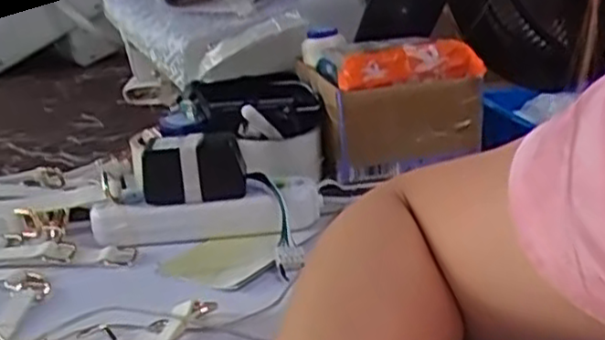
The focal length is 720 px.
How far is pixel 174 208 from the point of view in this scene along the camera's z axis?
53.7cm

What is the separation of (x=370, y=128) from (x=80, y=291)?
0.278 meters

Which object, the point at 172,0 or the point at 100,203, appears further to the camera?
the point at 172,0

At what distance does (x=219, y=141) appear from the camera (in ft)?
1.795

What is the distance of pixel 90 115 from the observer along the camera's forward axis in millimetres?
934

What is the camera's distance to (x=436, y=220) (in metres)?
0.366

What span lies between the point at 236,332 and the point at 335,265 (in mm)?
100

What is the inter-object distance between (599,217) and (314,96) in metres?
0.408

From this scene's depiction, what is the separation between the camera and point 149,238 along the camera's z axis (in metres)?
0.541

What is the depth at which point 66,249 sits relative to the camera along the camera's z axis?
534mm

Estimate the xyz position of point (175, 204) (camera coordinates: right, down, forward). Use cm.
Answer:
(-9.5, 2.6, 53.7)

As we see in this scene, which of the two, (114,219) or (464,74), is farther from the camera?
(464,74)

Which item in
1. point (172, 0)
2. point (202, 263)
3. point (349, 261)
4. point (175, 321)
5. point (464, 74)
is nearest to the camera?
point (349, 261)

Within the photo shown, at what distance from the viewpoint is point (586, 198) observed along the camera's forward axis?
274 millimetres

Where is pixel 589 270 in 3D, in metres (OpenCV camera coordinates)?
(0.113, 0.039, 0.283)

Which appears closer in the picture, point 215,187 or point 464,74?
point 215,187

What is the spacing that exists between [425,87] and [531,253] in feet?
1.131

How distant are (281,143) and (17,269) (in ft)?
0.768

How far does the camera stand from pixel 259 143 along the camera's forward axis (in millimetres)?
610

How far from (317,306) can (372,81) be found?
0.330 meters

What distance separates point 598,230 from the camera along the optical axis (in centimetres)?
27.1

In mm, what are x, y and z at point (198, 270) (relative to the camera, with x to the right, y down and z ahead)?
(-72, 70, 497)

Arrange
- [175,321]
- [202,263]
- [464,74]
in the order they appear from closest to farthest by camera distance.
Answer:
[175,321], [202,263], [464,74]
